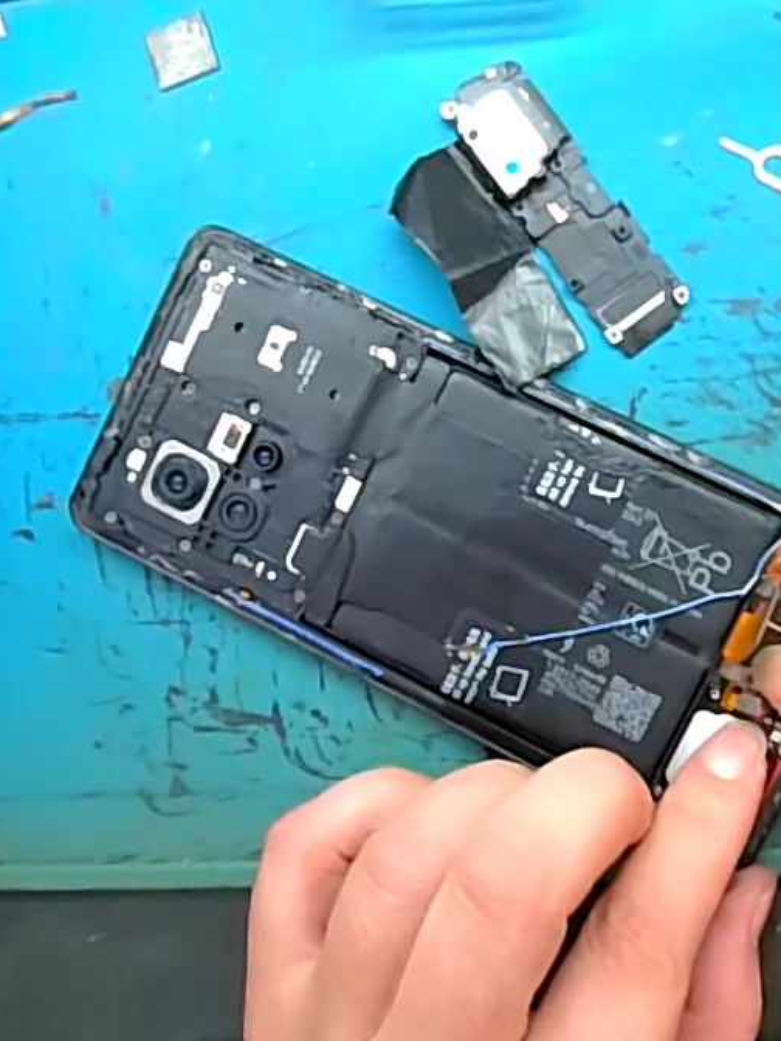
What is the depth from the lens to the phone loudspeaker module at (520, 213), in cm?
18.1
